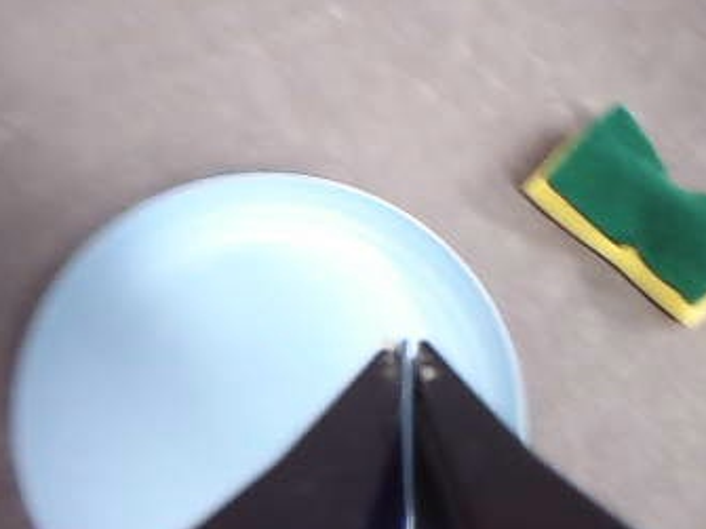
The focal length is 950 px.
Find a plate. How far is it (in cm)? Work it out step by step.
Pixel: (207, 325)
Edges: (11, 422), (470, 272)
Apparent span = sqrt((470 - 11)^2 + (422 - 272)^2) = 483 px
Physical span ≈ 19.9 cm
Depth = focal length * physical span / apparent span = 950 * 19.9 / 483 = 39.1 cm
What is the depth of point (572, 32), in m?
0.556
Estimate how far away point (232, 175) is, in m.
0.431
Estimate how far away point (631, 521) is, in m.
0.418
